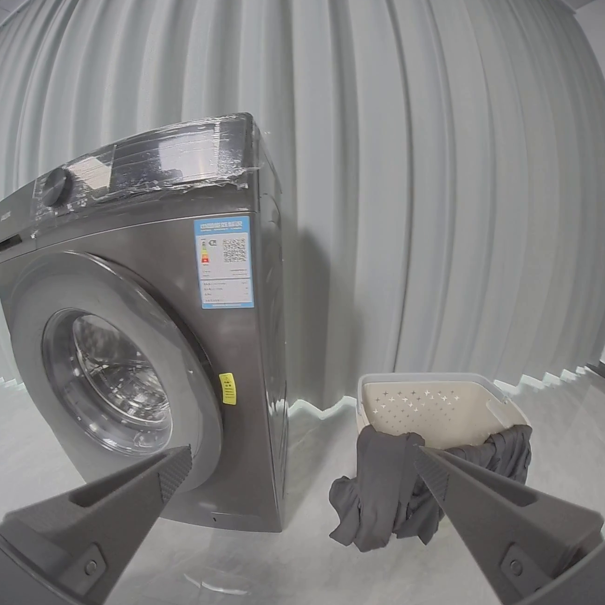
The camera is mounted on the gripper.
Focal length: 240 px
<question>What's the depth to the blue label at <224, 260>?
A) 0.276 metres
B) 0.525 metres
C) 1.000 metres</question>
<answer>A</answer>
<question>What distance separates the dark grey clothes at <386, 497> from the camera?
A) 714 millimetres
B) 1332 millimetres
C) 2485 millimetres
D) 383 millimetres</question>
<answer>D</answer>
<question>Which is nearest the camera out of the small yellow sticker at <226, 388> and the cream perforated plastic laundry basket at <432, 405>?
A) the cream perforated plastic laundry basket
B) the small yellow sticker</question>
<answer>B</answer>
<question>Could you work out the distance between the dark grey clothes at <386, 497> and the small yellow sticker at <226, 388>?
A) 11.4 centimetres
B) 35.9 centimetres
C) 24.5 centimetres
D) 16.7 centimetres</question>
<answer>B</answer>
